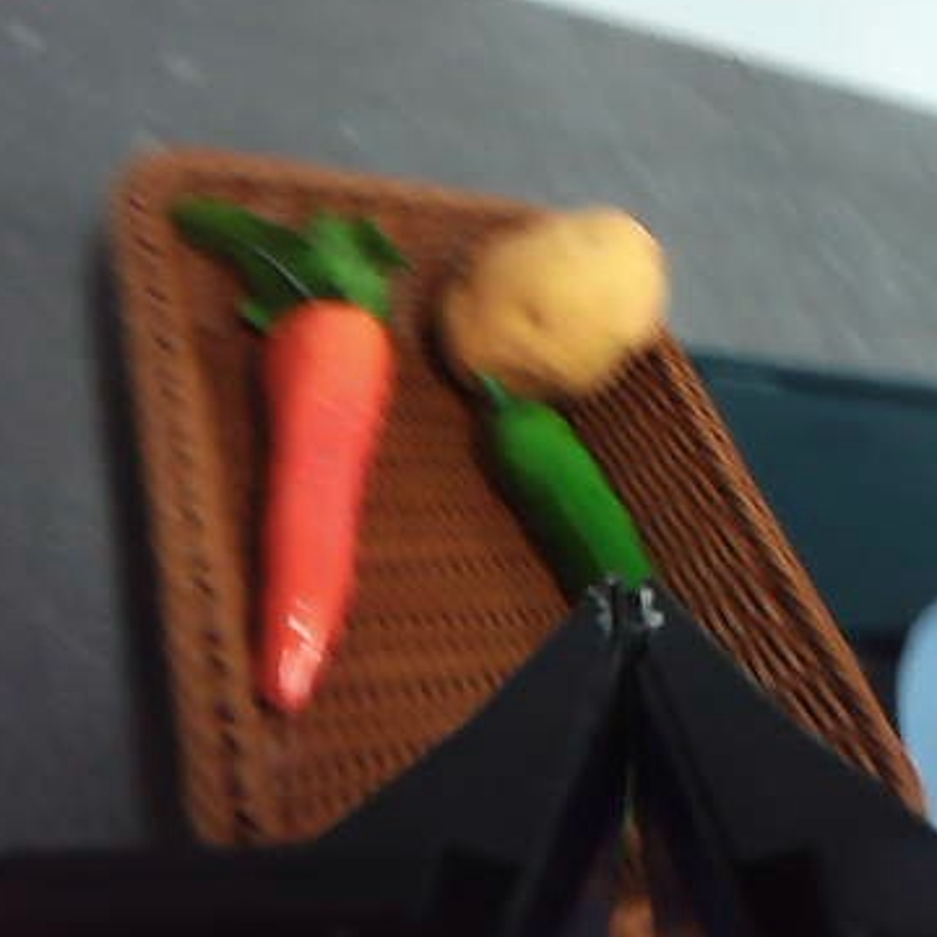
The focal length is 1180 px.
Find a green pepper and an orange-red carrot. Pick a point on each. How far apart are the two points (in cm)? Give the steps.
Green pepper: pixel (560, 488), depth: about 39.2 cm
Orange-red carrot: pixel (316, 488), depth: about 34.1 cm
Offset across the image: about 6.8 cm
Depth offset = 39.2 - 34.1 = 5.1 cm
Distance = sqrt(offset across the image^2 + depth offset^2) = sqrt(6.8^2 + 5.1^2) = 8.5 cm
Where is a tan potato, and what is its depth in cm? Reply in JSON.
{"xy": [553, 300], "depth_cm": 40.8}
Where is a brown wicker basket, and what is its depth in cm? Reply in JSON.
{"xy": [196, 540], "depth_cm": 28.7}
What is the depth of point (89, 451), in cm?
36.7
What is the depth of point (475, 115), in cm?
63.7
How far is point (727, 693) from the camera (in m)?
0.10
